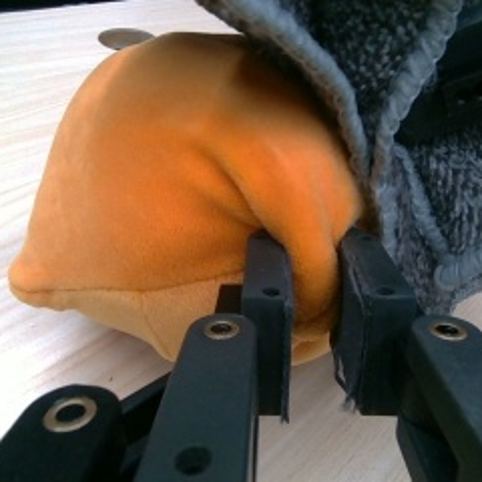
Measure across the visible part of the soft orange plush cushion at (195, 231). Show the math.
Physical size ~ 7.9 cm
Endpoints: (155, 349), (256, 54)
Size in the image = sqrt((256 - 155)**2 + (349 - 54)**2) = 312 px
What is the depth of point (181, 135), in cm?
10.5
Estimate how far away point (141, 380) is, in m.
0.165
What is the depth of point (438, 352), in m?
0.066
